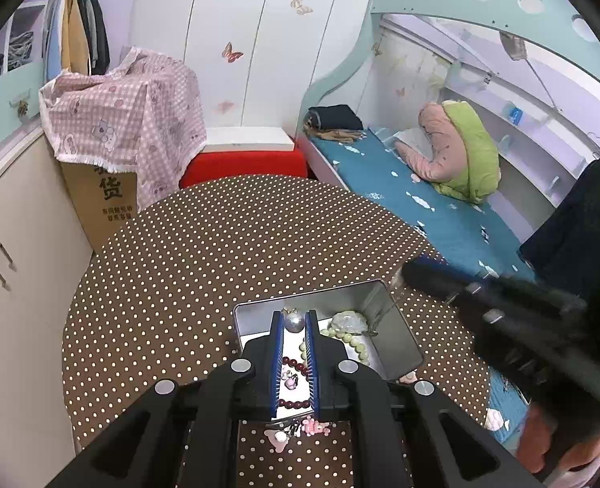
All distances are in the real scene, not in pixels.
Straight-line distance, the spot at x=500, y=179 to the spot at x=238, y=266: 172.4 cm.
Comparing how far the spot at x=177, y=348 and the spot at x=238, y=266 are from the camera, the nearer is the spot at x=177, y=348.
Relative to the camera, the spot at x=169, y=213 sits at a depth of 34.4 cm.
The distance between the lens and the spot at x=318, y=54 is 125.6 cm.
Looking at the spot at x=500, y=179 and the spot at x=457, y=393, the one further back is the spot at x=500, y=179.
